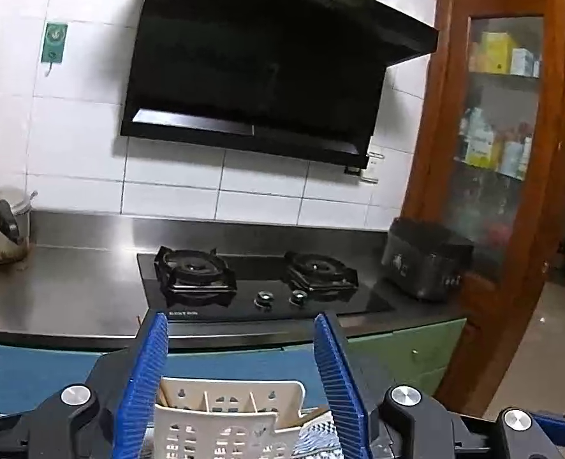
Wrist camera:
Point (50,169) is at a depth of 42.2 in.
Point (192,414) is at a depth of 16.2 in.
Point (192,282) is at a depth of 42.5 in.
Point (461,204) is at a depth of 59.6 in.
